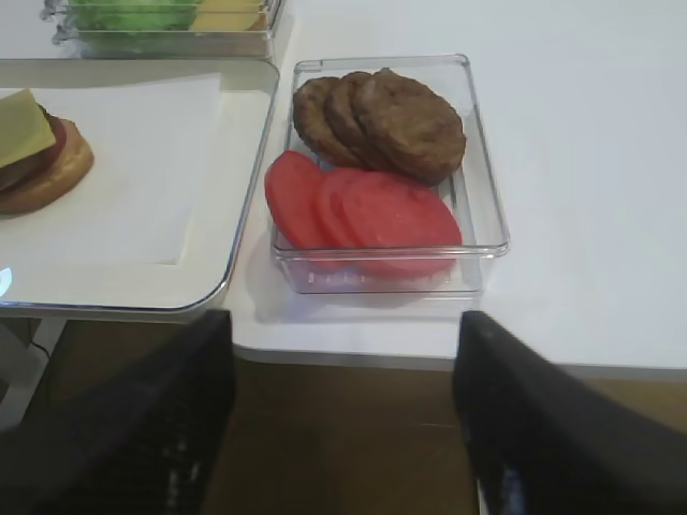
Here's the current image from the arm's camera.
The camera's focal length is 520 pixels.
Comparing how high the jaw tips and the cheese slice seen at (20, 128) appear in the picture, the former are lower.
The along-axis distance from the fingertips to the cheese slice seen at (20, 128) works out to 278 mm.
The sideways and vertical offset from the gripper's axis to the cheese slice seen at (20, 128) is 231 mm to the left and 4 mm up.
